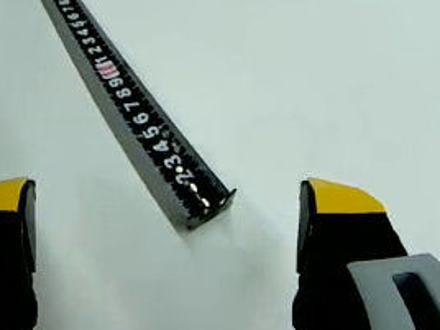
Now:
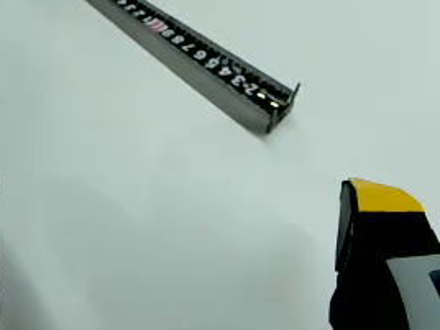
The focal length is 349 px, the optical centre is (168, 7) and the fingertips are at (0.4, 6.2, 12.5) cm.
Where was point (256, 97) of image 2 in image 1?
[186, 188]
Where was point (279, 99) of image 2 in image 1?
[212, 197]
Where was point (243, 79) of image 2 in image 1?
[179, 161]
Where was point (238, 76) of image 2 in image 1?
[175, 156]
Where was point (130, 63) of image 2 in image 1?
[73, 104]
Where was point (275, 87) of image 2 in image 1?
[210, 181]
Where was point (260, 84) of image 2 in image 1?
[195, 172]
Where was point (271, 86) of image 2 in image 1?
[207, 179]
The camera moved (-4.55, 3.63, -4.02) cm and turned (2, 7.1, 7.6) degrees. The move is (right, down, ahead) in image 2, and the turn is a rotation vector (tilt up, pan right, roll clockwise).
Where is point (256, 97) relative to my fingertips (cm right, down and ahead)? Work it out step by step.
In image 1: (186, 188)
Lens distortion: too large to triangulate
Depth ≈ 17.6 cm
Right of the camera ≈ 4.7 cm
Down from the camera ≈ 4.8 cm
Offset = (right, down, depth) − fingertips = (4.7, 4.8, 17.6) − (0.4, 6.2, 12.5) = (4.3, -1.4, 5.1) cm
Between the fingers? no
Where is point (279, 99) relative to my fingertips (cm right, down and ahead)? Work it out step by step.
In image 1: (212, 197)
Lens distortion: too large to triangulate
Depth ≈ 17.2 cm
Right of the camera ≈ 5.8 cm
Down from the camera ≈ 4.8 cm
Offset = (right, down, depth) − fingertips = (5.8, 4.8, 17.2) − (0.4, 6.2, 12.5) = (5.4, -1.4, 4.7) cm
Between the fingers? no
